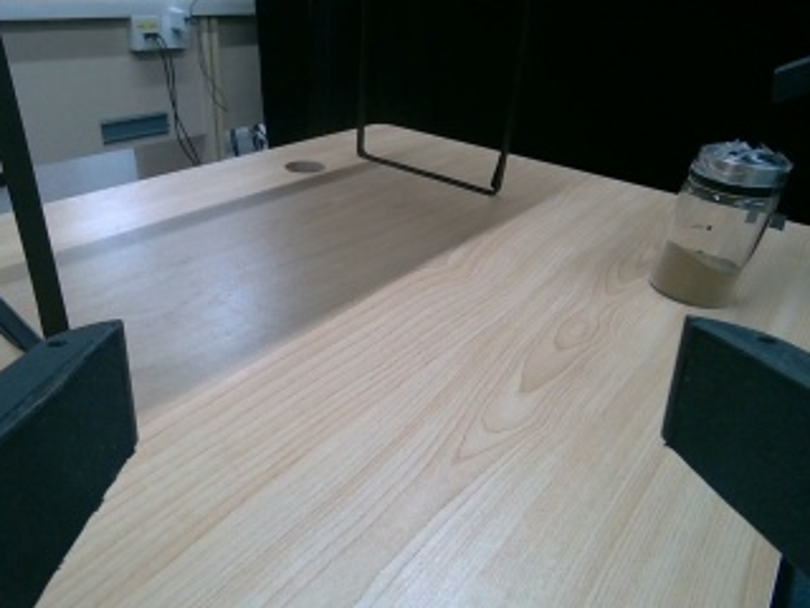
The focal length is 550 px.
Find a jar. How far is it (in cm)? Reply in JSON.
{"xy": [722, 221], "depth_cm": 37.1}
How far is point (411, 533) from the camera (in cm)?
22.7
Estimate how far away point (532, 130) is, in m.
1.19
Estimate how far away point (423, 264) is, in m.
0.44
